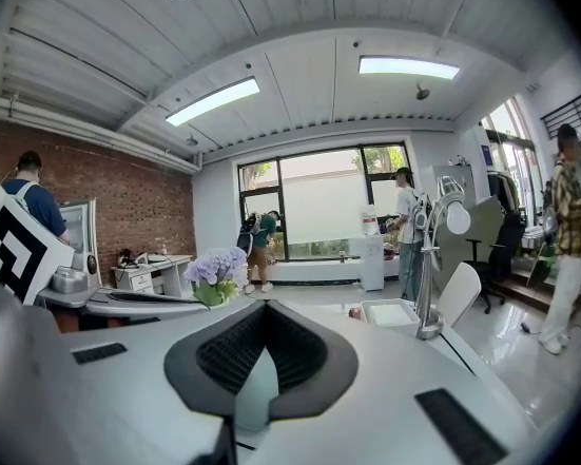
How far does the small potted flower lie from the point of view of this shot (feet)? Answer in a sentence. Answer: Measured from the camera, the small potted flower is 0.9 feet away.
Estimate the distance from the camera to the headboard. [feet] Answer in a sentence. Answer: This image doesn't seem to have a headboard in it.
